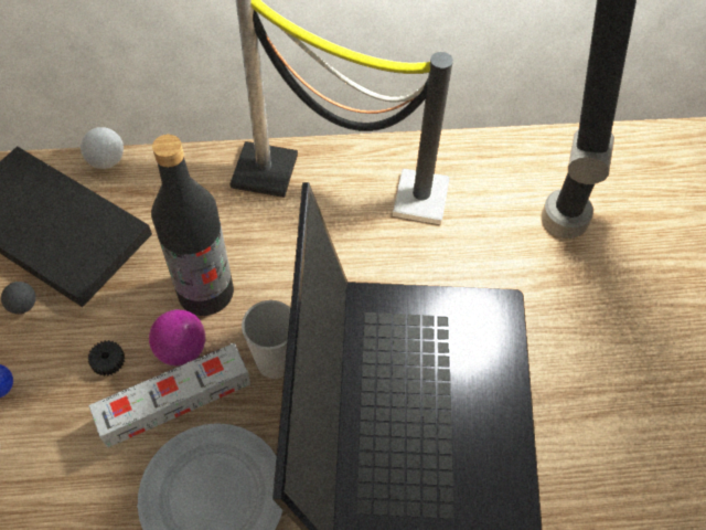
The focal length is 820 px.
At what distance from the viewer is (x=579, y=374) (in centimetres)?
104.9

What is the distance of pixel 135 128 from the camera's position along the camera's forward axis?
5.194 feet

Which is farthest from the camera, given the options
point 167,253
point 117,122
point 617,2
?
point 117,122

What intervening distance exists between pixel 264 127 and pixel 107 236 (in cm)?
26.1

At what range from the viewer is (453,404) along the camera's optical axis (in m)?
1.011

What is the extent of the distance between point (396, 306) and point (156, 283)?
0.328 meters

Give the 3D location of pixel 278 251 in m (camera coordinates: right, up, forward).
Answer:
(-0.104, 0.019, 1.140)

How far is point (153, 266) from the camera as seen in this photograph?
112.3cm

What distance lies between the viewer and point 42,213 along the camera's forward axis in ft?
3.725

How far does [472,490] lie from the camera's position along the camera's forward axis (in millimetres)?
955

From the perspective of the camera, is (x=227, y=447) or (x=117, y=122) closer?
(x=227, y=447)

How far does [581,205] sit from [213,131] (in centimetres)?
78.7

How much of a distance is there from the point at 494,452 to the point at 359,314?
24.6 centimetres

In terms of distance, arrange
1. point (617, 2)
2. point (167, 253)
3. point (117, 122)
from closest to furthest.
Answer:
point (617, 2) → point (167, 253) → point (117, 122)

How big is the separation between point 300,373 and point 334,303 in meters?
0.196

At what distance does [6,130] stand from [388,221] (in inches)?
32.96

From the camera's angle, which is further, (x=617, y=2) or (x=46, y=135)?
(x=46, y=135)

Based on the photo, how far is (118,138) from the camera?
1.186 meters

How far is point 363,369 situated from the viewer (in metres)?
1.033

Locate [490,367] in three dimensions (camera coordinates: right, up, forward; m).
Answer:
(0.174, -0.130, 1.039)

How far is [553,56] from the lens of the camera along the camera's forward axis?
4.952ft

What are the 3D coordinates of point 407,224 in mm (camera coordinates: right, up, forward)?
(78, 57, 1168)
